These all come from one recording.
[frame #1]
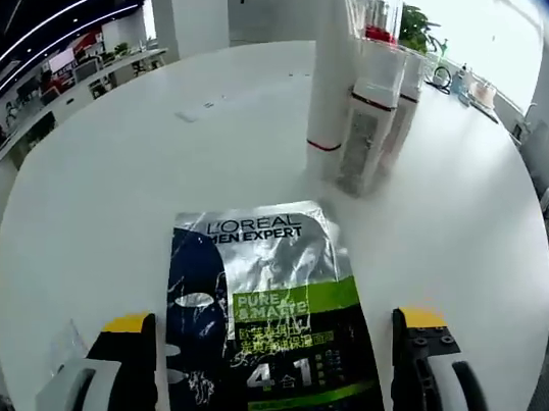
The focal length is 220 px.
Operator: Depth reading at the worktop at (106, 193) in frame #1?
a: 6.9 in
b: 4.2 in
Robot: a
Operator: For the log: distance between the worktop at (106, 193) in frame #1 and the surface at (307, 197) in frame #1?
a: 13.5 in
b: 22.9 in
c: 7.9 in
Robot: c
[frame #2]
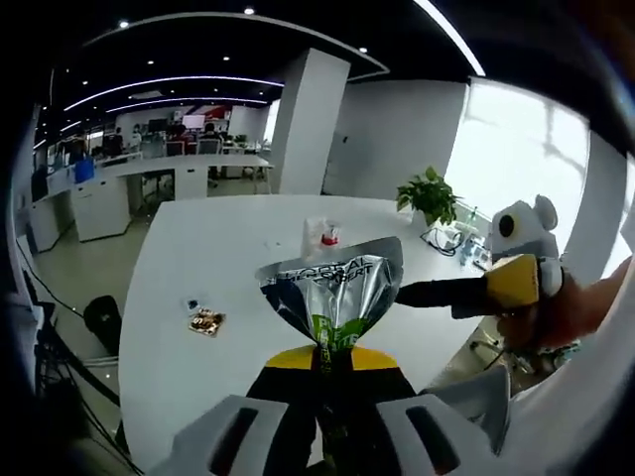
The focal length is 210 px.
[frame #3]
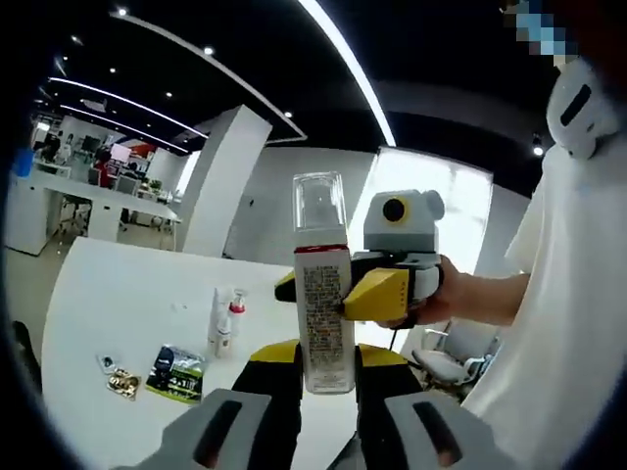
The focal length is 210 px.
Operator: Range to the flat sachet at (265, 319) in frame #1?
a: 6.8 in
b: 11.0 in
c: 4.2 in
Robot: c
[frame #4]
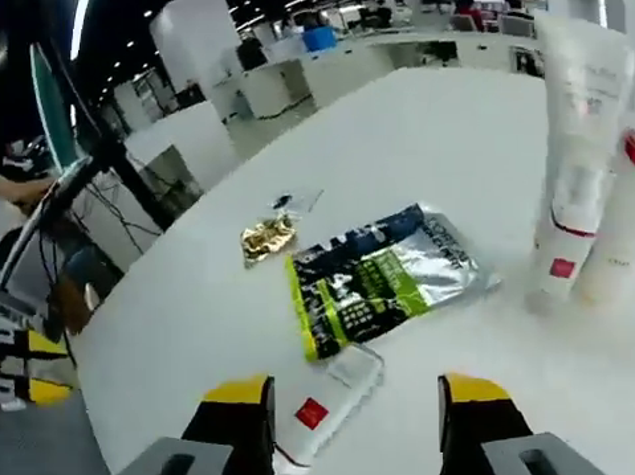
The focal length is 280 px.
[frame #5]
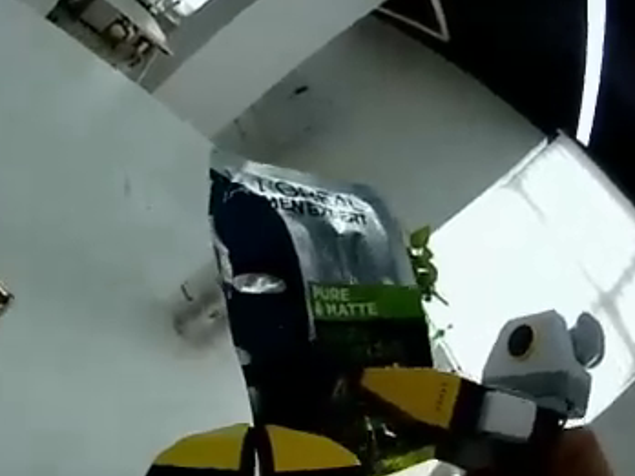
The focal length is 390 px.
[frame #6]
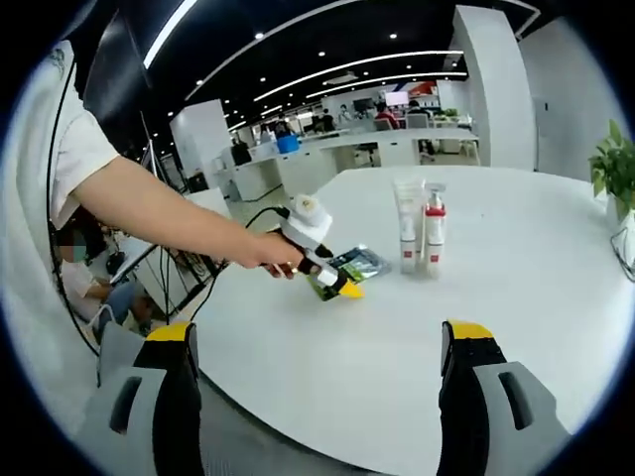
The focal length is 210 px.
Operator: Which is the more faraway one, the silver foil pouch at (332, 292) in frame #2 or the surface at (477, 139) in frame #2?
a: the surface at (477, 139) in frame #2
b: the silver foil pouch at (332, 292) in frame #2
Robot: a
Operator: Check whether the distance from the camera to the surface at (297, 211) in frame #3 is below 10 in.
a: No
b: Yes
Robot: b
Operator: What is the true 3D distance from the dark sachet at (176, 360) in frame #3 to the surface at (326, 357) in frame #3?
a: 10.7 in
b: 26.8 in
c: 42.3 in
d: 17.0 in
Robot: d
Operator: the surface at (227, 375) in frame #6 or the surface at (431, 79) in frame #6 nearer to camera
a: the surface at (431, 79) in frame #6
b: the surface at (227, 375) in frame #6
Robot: b
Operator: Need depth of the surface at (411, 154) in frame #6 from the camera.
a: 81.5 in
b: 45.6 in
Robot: a
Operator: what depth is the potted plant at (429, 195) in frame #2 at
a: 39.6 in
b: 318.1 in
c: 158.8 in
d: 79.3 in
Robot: a
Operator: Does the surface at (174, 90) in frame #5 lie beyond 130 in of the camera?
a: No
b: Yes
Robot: a
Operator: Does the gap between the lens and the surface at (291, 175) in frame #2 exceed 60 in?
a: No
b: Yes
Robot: b
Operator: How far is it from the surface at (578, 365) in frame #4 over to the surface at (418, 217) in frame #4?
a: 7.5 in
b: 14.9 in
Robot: a
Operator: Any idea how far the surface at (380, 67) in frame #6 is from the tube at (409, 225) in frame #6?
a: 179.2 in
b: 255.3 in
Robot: b
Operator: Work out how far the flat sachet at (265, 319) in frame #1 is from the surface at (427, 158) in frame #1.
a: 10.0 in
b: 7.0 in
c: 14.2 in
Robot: a
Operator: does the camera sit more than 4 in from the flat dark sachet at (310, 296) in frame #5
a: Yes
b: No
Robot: a
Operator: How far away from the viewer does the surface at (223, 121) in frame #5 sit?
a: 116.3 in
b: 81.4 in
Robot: a
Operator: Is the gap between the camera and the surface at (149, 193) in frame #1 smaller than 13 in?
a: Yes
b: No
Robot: a
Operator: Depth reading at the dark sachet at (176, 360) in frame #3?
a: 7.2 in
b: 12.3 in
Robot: b
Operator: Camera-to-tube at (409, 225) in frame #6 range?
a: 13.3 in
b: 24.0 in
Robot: a
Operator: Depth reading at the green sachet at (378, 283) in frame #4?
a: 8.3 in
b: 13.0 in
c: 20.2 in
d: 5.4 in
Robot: a
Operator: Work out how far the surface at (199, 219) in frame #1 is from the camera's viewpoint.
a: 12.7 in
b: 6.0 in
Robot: b
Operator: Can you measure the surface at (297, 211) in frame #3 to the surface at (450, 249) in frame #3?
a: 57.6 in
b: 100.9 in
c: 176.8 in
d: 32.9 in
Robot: b
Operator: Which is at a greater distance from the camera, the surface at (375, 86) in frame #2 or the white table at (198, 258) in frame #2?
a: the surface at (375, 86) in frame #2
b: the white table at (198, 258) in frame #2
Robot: a
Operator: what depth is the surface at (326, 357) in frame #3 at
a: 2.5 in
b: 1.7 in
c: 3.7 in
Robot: c
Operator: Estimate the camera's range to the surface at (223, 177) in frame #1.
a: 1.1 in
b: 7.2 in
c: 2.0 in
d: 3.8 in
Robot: b
